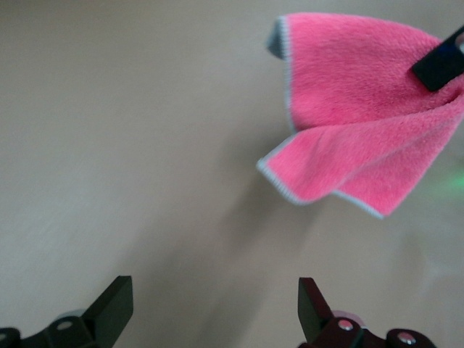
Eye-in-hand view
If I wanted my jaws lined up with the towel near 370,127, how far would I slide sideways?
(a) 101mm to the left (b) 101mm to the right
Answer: b
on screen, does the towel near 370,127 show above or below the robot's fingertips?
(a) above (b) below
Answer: a
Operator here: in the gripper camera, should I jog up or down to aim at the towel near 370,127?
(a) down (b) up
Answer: b
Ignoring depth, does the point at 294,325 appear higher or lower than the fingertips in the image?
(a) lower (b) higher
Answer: a
